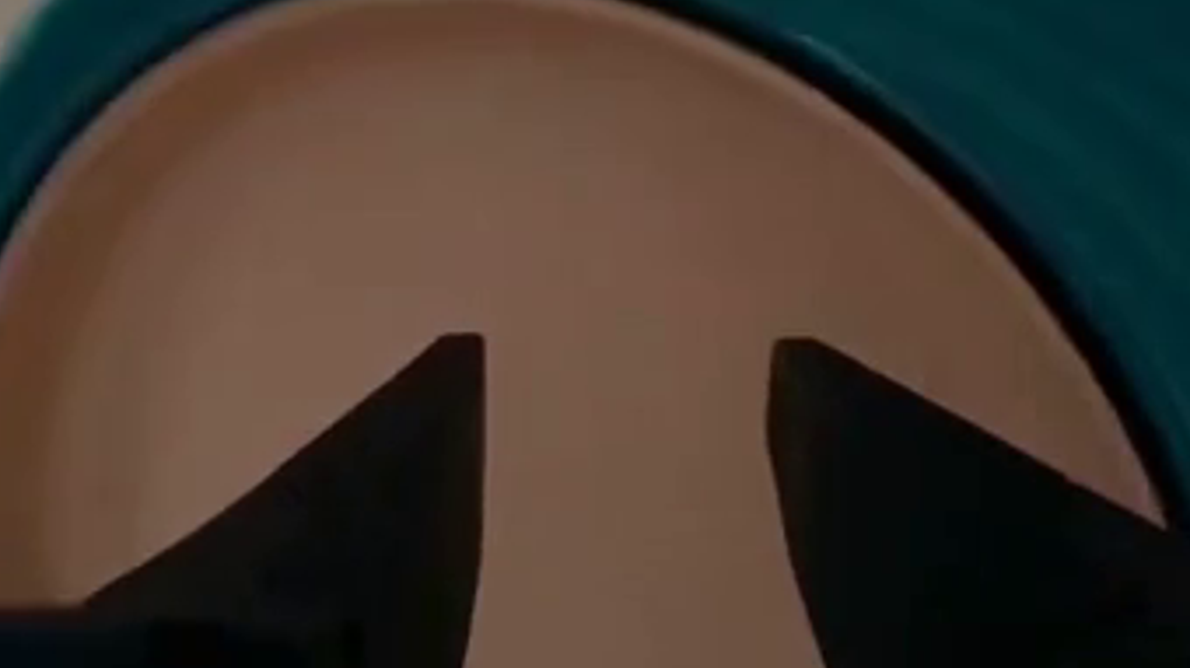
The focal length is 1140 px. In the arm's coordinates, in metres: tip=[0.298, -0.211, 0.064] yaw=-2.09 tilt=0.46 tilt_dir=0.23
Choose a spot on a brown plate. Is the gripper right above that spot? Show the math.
Brown plate: at (467, 225)
Where the gripper would land: (735, 329)
Error right in the picture: about -0.040 m
Error up in the picture: about 0.015 m
Picture right, in the arm's axes = (cos(yaw), sin(yaw)) = (cos(-2.09), sin(-2.09)) = (-0.496, -0.868)
Picture up, in the arm's axes = (-sin(yaw), cos(yaw)) = (0.868, -0.496)
Move = error right * picture right + error up * picture up = -0.040 * (-0.496, -0.868) + 0.015 * (0.868, -0.496) = (0.033, 0.027) m
New position = tip + move = (0.298, -0.211) + (0.033, 0.027) = (0.331, -0.184) m
Length of the move = sqrt(0.033^2 + 0.027^2) = 0.043 m
Lined up (within 0.02 m)? 0.043 >= 0.02, so no
